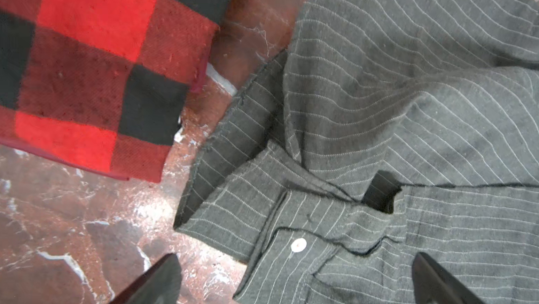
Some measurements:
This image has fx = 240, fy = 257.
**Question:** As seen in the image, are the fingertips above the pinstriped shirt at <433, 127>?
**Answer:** Nope.

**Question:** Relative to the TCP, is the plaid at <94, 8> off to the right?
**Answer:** nope

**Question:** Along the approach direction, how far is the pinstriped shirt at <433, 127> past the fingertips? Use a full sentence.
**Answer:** Ignoring sideways offset, the pinstriped shirt is ahead of the fingertips along the tool axis by 113 mm.

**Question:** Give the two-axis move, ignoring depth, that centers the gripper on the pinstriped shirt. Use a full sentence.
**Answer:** For the TCP to aim directly at the pinstriped shirt, the required in-plane correction is 116 mm right and 5 mm up.

